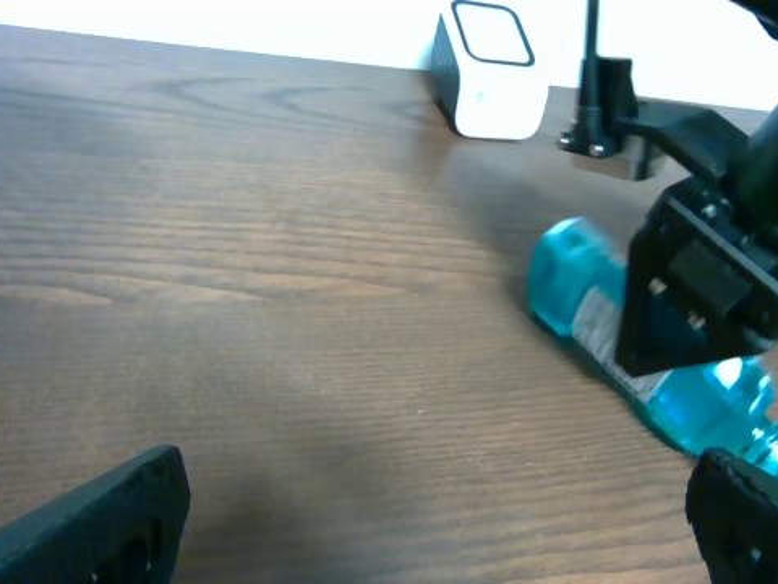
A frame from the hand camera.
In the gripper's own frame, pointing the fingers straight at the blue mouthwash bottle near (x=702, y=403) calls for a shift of 13.0 cm right and 8.8 cm down.
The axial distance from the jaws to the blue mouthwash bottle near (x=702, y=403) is 13.4 cm.
